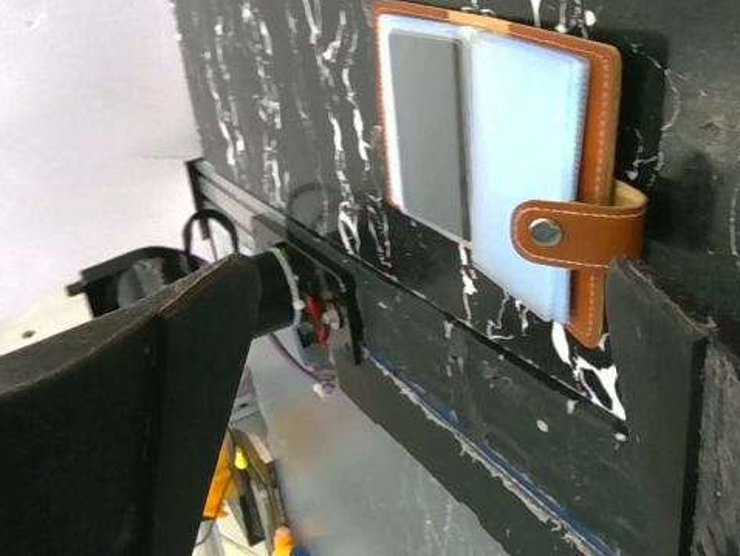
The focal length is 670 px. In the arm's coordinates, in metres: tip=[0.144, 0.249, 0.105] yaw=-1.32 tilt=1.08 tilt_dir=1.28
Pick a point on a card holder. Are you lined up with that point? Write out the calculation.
Card holder: pixel (573, 226)
Going straight down, the gripper lands at: (697, 185)
Gap right in the picture ≈ -0.016 m
Gap up in the picture ≈ -0.011 m
Picture right, in the arm's axes = (cos(yaw), sin(yaw)) = (cos(-1.32), sin(-1.32)) = (0.248, -0.969)
Picture up, in the arm's axes = (-sin(yaw), cos(yaw)) = (0.969, 0.248)
Move = gap right · picture right + gap up · picture up = -0.016 · (0.248, -0.969) + (-0.011) · (0.969, 0.248) = (-0.015, 0.013) m
Target = tip + move = (0.144, 0.249) + (-0.015, 0.013) = (0.129, 0.262) m
Length of the move = √((-0.015)² + 0.013²) = 0.01985 m
Lined up (within 0.02 m)? 0.01985 < 0.02, so yes
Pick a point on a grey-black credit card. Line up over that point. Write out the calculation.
Grey-black credit card: pixel (421, 56)
Going straight down, the gripper lands at: (697, 185)
Gap right in the picture ≈ -0.132 m
Gap up in the picture ≈ 0.016 m
Picture right, in the arm's axes = (cos(yaw), sin(yaw)) = (cos(-1.32), sin(-1.32)) = (0.248, -0.969)
Picture up, in the arm's axes = (-sin(yaw), cos(yaw)) = (0.969, 0.248)
Move = gap right · picture right + gap up · picture up = -0.132 · (0.248, -0.969) + 0.016 · (0.969, 0.248) = (-0.017, 0.132) m
Target = tip + move = (0.144, 0.249) + (-0.017, 0.132) = (0.127, 0.381) m
Length of the move = √((-0.017)² + 0.132²) = 0.133 m
Lined up already (within 0.02 m)? 0.133 ≥ 0.02, so no
